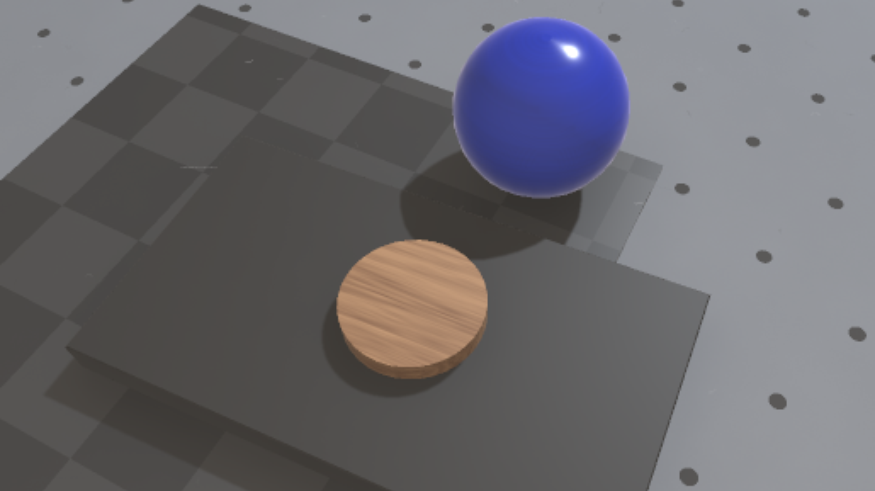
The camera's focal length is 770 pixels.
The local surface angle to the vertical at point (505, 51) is 65°.
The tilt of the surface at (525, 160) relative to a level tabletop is 79°.
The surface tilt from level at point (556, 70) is 23°.
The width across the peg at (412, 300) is 1.7in.
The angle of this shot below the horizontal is 53°.
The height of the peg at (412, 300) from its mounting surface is 0.3in.
